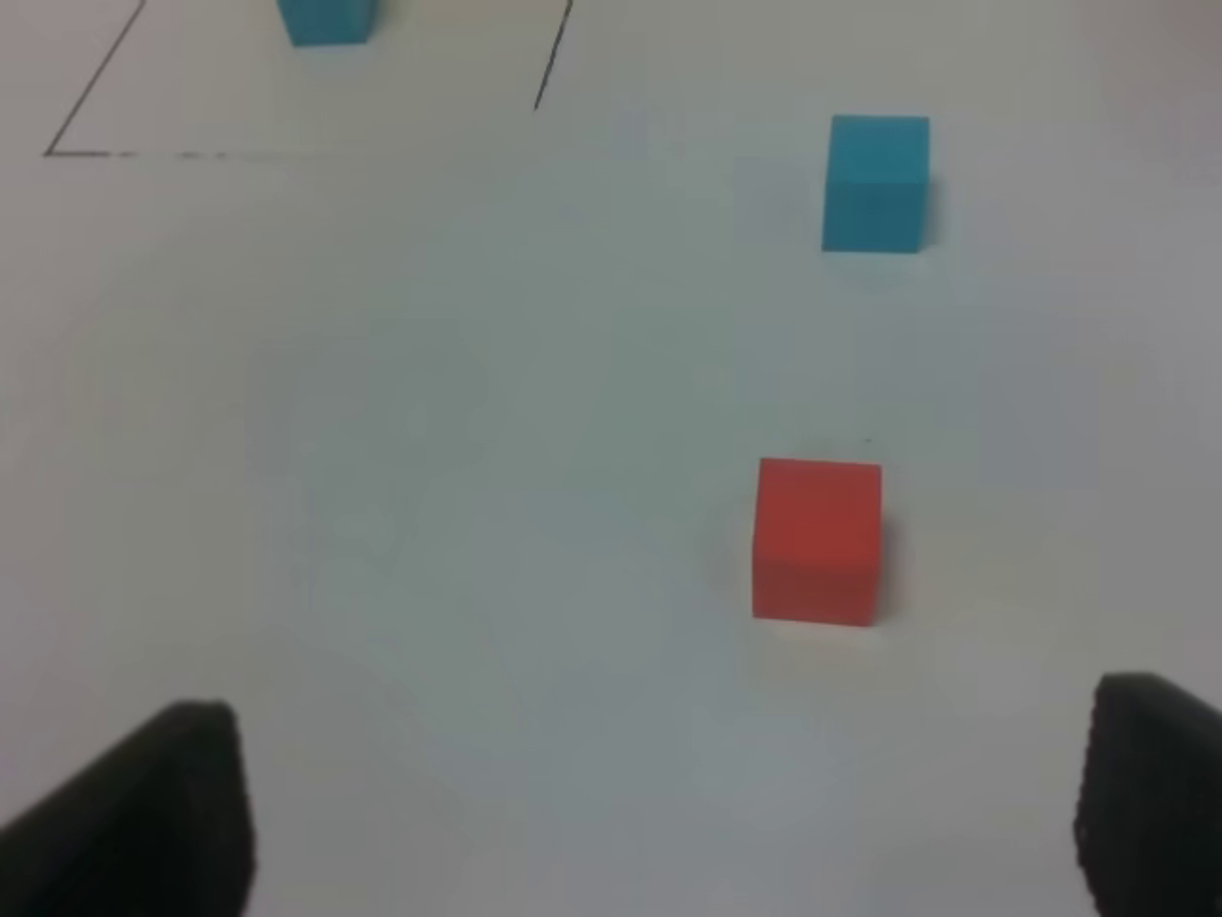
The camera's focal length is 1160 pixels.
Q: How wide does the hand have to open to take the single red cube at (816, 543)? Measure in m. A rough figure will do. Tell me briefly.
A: The width of the single red cube at (816, 543) is 0.04 m.
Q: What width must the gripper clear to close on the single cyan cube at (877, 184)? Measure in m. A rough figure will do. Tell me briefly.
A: The single cyan cube at (877, 184) is approximately 0.04 m in width.
